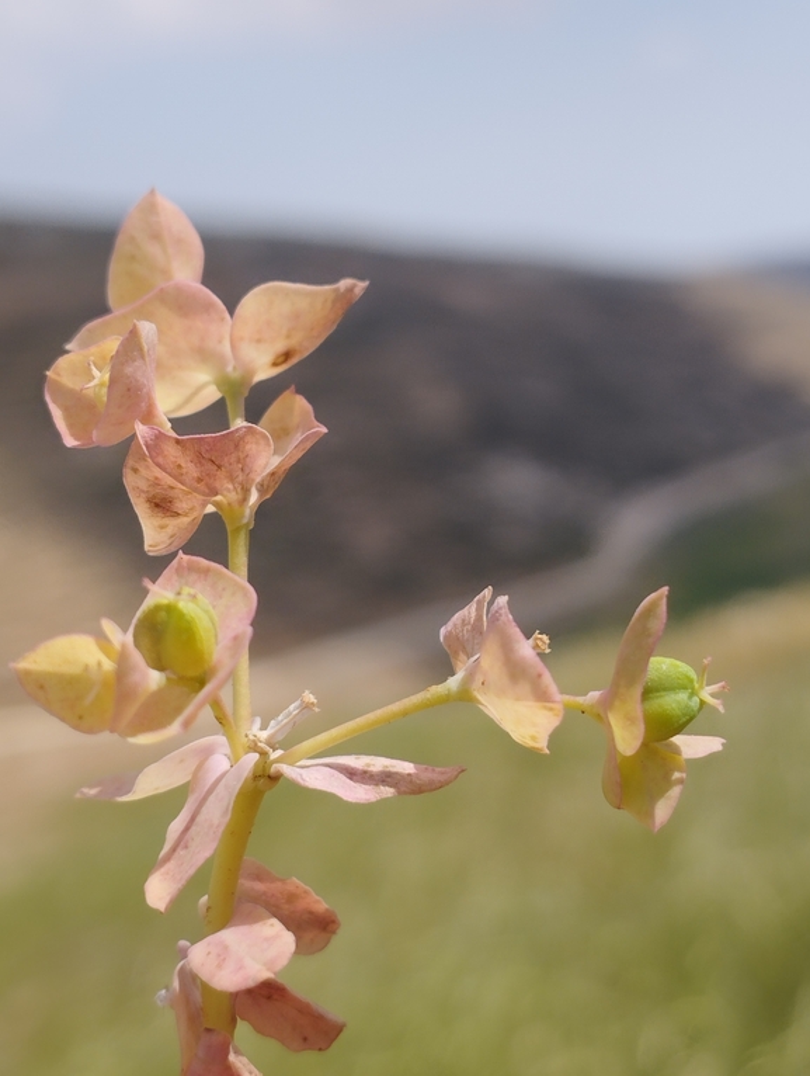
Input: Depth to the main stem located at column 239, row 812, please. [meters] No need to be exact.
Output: 0.07 m
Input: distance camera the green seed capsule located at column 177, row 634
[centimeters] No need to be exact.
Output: 7 cm
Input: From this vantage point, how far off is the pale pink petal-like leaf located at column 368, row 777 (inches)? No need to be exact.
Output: 3 in
